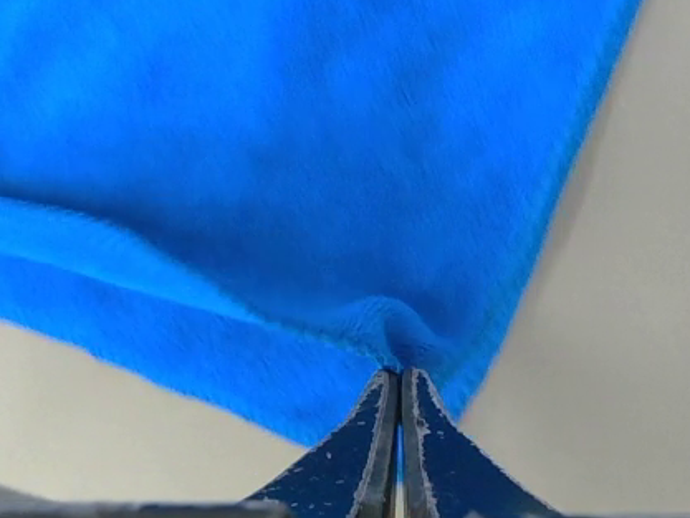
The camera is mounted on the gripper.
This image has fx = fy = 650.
From the lens, the spot at [445, 497] is about 0.08 meters away.
In camera coordinates, the spot at [287, 298] has a depth of 0.19 meters.
Measured from the camera, the spot at [500, 348] is 0.18 meters away.
The spot at [460, 48] sits 0.17 meters from the camera.
Out of the spot at [512, 124] and the spot at [331, 505], the one further from the camera is the spot at [512, 124].
